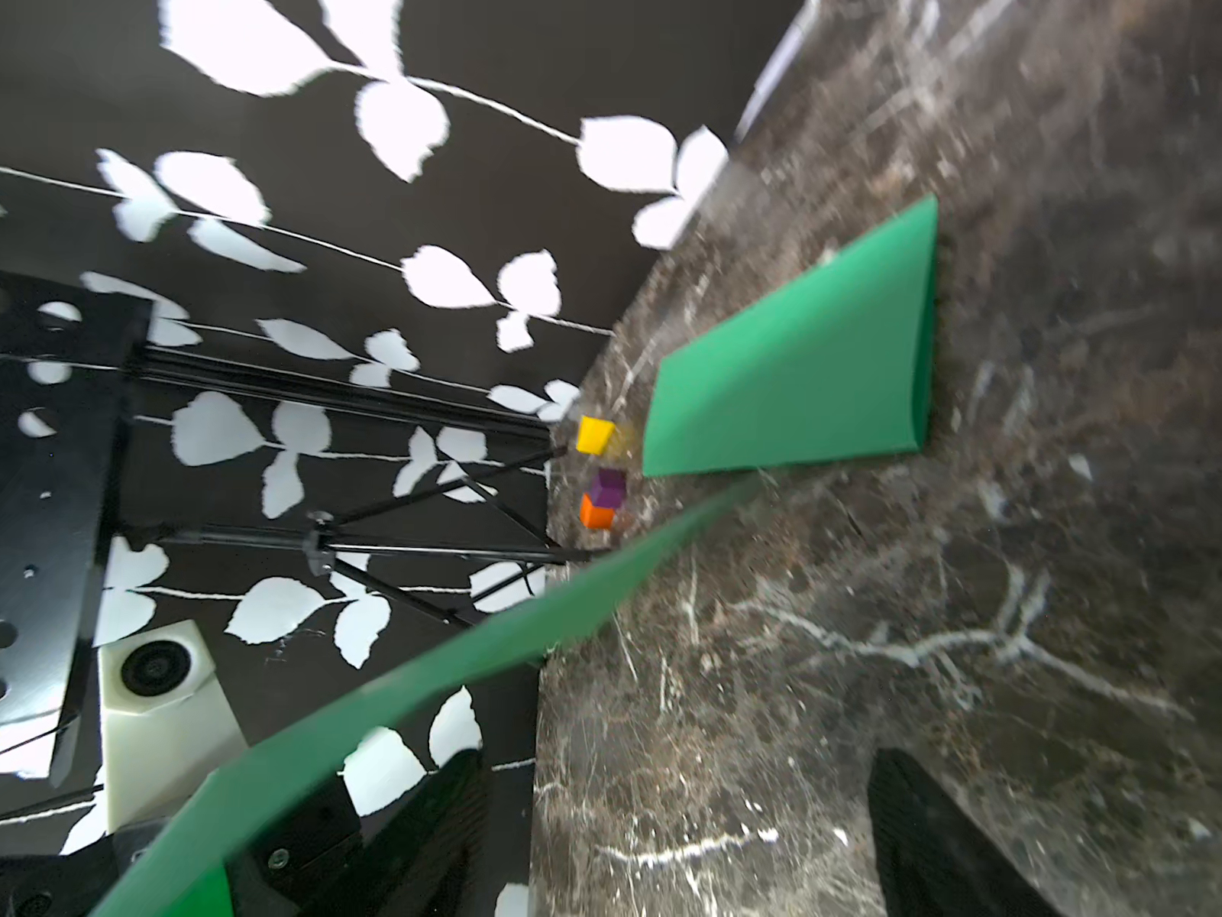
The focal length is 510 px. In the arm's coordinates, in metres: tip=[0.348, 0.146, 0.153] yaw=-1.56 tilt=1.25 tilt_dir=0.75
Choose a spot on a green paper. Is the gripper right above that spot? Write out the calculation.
Green paper: at (803, 383)
Spot straight below the gripper: (1102, 724)
Offset right in the picture ~ -0.110 m
Offset up in the picture ~ 0.155 m
Picture right, in the arm's axes = (cos(yaw), sin(yaw)) = (cos(-1.56), sin(-1.56)) = (0.011, -1.000)
Picture up, in the arm's axes = (-sin(yaw), cos(yaw)) = (1.000, 0.011)
Move = offset right * picture right + offset up * picture up = -0.110 * (0.011, -1.000) + 0.155 * (1.000, 0.011) = (0.154, 0.112) m
Goal = tip + move = (0.348, 0.146) + (0.154, 0.112) = (0.502, 0.258) m
Distance to move = sqrt(0.154**2 + 0.112**2) = 0.190 m
Lined up (within 0.02 m)? 0.190 >= 0.02, so no
